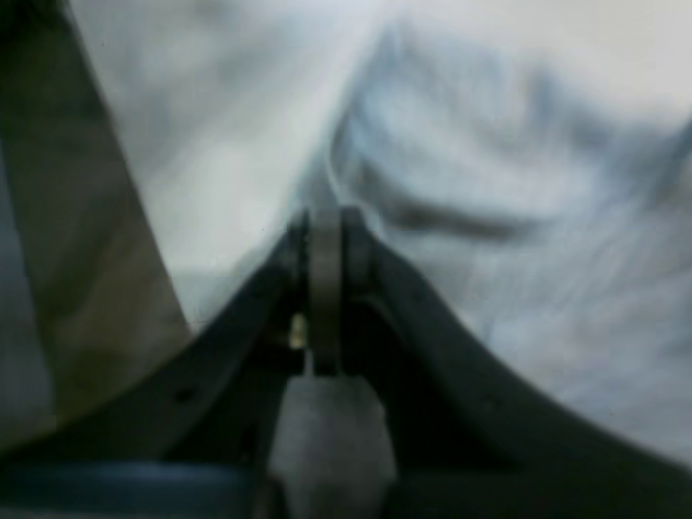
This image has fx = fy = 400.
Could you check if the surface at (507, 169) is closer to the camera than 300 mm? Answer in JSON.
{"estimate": true}
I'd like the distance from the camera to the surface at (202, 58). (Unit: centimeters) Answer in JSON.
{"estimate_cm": 26.0}
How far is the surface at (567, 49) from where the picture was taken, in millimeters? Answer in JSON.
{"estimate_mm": 178}
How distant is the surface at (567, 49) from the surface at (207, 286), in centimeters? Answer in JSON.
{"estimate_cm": 20.5}
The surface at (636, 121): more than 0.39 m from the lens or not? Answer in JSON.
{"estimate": false}
